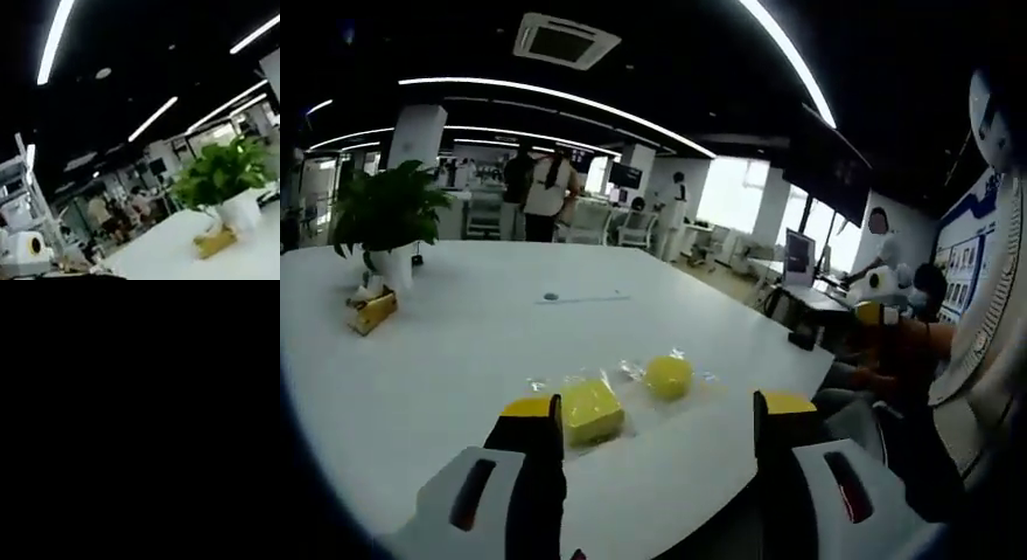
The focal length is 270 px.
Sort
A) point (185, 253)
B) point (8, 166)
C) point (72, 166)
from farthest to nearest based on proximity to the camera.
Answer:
point (72, 166) > point (8, 166) > point (185, 253)

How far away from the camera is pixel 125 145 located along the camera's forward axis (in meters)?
6.236

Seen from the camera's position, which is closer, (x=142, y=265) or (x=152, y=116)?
(x=142, y=265)

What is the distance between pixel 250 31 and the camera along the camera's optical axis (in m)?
3.977

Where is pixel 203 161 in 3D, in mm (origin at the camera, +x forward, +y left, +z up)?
(886, -210, -73)

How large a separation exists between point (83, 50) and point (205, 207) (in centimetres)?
279.7

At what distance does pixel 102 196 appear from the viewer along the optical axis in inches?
242.94

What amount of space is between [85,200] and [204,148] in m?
5.703

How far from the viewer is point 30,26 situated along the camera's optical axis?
92.25 inches

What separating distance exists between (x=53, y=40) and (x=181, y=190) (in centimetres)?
206.7

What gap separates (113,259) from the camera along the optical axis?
1621 mm

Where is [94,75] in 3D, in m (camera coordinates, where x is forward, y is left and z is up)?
(3.854, 0.688, 0.922)

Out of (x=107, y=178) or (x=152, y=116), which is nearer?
(x=152, y=116)

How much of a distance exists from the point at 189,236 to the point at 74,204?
17.517 ft

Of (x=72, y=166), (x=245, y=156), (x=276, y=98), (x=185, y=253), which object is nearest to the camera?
(x=245, y=156)

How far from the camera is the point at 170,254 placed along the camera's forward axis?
106.7 cm

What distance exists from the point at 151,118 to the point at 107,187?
6.111 ft

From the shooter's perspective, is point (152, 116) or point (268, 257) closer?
point (268, 257)

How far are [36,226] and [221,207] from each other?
1.918 meters

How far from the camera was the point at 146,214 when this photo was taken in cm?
570.7

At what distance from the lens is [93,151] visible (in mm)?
6011

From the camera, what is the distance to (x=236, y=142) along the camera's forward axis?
89.3 cm

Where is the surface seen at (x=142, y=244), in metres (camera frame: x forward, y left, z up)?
(1.611, 0.007, -0.637)
